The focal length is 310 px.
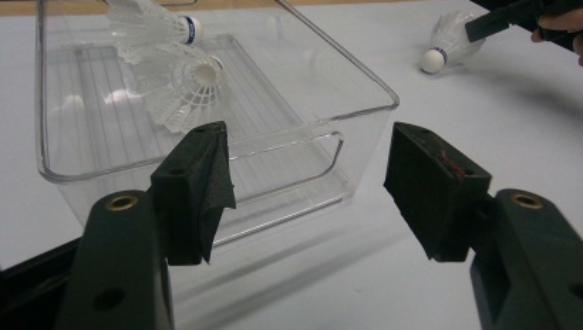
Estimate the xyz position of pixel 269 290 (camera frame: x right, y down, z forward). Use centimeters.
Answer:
(-1.1, 6.5, 15.8)

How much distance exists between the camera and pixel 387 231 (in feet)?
0.64

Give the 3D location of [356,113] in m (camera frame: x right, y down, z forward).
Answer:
(0.031, -0.025, 0.147)

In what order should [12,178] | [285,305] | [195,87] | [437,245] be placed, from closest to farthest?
[437,245], [285,305], [12,178], [195,87]

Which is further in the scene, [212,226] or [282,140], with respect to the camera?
[282,140]

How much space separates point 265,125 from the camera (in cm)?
25.2

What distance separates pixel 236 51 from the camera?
0.33 m

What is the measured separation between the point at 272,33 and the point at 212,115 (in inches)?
3.70

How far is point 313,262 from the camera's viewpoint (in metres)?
0.17

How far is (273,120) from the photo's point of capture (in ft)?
0.85

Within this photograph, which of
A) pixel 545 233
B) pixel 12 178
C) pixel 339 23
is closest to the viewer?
pixel 545 233

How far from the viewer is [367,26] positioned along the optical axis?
17.58 inches

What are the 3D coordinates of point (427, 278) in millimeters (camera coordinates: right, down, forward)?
(79, 66, 177)

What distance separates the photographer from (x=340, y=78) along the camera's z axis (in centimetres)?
20.3

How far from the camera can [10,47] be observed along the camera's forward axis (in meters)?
0.28

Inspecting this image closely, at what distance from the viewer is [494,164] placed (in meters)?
0.26

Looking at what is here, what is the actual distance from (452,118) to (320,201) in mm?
193

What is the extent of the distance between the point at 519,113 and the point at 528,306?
0.36 meters

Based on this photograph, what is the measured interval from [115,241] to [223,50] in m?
0.30

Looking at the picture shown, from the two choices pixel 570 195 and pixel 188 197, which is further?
pixel 570 195

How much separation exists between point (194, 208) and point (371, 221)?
0.15 metres

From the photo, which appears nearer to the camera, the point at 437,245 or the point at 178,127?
the point at 437,245

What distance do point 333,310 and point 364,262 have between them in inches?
1.39
